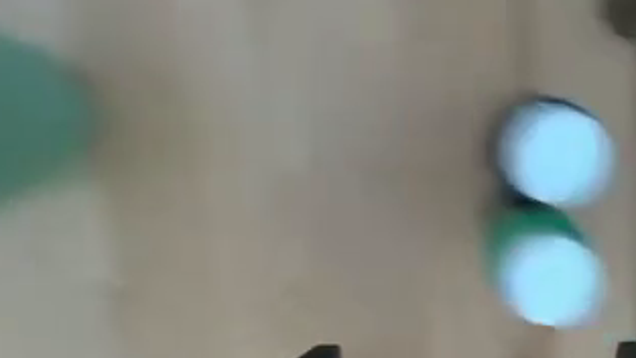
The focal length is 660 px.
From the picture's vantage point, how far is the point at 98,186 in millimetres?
313

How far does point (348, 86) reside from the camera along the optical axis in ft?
0.946

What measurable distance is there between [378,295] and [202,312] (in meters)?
0.083

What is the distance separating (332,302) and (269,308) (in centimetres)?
3.0

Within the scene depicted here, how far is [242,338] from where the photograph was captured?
0.312 metres

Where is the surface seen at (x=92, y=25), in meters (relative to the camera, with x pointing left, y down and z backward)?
(0.094, -0.064, -0.303)

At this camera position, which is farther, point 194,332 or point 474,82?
point 194,332

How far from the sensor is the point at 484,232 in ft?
0.941

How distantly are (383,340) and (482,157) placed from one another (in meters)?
0.096

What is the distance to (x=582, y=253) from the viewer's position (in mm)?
185

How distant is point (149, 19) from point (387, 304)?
0.525ft

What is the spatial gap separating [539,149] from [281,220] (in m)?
0.144

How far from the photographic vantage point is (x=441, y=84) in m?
0.281

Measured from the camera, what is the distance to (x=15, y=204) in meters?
0.321

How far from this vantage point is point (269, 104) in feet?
0.968

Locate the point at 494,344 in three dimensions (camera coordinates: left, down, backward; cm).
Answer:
(-8.2, 7.7, -29.3)

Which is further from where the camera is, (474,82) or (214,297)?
(214,297)

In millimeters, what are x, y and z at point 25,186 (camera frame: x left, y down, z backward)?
(110, 4, -269)

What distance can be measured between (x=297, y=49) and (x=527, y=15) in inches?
3.83

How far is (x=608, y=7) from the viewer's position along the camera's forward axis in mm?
266

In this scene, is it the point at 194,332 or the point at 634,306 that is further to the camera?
the point at 194,332
